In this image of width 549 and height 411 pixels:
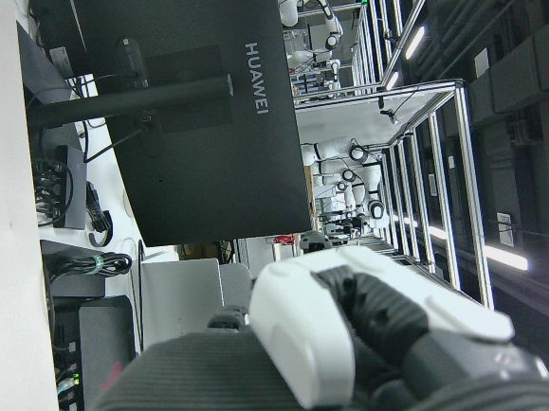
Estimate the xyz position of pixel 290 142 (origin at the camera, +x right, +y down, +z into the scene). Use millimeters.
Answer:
(25, -100, 696)

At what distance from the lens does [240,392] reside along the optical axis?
0.289 feet

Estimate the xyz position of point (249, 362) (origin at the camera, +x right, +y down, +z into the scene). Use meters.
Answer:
(-0.005, 0.034, 0.097)

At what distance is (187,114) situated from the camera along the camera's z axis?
705 millimetres

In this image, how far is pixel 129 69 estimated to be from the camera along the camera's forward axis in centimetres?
68.2

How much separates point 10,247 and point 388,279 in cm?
51.2

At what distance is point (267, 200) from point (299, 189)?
0.183ft

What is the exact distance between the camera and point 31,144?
0.66 m

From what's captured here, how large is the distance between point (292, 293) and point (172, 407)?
33mm

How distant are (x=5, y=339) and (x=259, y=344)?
475mm

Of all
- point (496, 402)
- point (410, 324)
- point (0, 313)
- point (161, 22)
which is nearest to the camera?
point (496, 402)

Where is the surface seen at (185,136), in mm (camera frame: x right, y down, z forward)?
(-146, -113, 719)

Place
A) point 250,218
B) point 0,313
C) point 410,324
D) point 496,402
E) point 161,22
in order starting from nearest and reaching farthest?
point 496,402 < point 410,324 < point 0,313 < point 161,22 < point 250,218

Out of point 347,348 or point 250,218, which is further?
point 250,218

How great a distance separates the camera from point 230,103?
686mm

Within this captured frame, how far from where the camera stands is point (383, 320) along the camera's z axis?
0.09 metres

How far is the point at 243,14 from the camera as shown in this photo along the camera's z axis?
64.0 cm

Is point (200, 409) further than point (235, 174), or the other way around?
point (235, 174)

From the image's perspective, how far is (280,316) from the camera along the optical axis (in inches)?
3.63

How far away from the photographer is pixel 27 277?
0.52m

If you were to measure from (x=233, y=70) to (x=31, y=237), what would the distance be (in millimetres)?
363

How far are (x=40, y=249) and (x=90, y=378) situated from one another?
9.41 inches

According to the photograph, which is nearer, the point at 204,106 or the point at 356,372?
the point at 356,372
